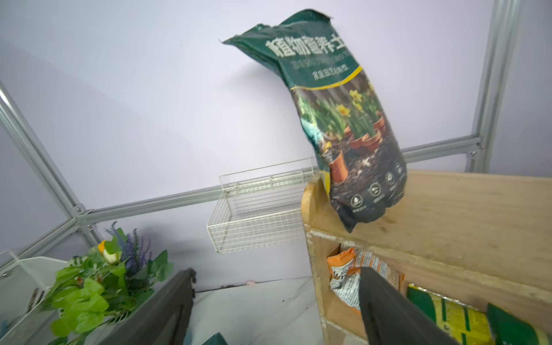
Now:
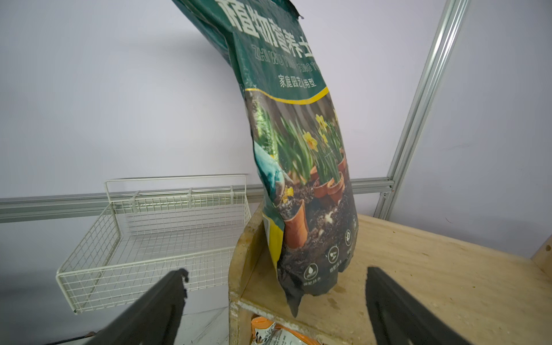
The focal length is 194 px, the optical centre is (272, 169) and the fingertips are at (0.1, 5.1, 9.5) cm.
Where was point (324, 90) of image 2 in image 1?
[357, 69]
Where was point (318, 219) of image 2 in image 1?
[356, 163]
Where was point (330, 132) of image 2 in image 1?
[364, 101]
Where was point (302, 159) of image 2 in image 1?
[335, 123]
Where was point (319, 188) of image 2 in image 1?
[354, 142]
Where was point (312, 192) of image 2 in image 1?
[348, 144]
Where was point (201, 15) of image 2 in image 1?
[261, 56]
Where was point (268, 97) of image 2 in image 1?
[305, 89]
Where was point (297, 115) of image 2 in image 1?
[330, 95]
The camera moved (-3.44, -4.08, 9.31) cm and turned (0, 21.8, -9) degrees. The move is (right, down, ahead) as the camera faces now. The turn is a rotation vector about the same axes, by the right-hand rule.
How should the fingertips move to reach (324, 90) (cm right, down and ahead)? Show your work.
Same point in image 1: (357, 69)
Lens distortion: small
Without the rotation = (357, 69) rotated by (0, -21.8, 9) degrees = (291, 86)
Disparity in x = 291 - 324 = -33 px
Pixels from centre = 291 - 272 = 19 px
Depth = (focal length * move right - pixels from centre * move ahead) / disparity = (194 * (-3.44) - 19 * 9.31) / (-33) = (-667.36 - 176.89) / (-33) = -844.25 / (-33) = 25.6 cm
Right of the camera ~ 6.9 cm
Down from the camera ~ -9.7 cm
From the fingertips = (right, down, depth) - fingertips = (6.9, -9.7, 25.6) - (0.1, 5.1, 9.5) = (6.8, -14.8, 16.1) cm
Is that point where the fingertips would close? no
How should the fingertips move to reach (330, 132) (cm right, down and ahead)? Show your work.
Same point in image 1: (364, 101)
Lens distortion: small
Without the rotation = (364, 101) rotated by (0, -21.8, 9) degrees = (293, 116)
Disparity in x = 293 - 330 = -37 px
Pixels from centre = 293 - 272 = 21 px
Depth = (focal length * move right - pixels from centre * move ahead) / disparity = (194 * (-3.44) - 21 * 9.31) / (-37) = (-667.36 - 195.51) / (-37) = -862.87 / (-37) = 23.3 cm
Right of the camera ~ 6.9 cm
Down from the camera ~ -4.1 cm
From the fingertips = (right, down, depth) - fingertips = (6.9, -4.1, 23.3) - (0.1, 5.1, 9.5) = (6.8, -9.2, 13.8) cm
Is that point where the fingertips would close? no
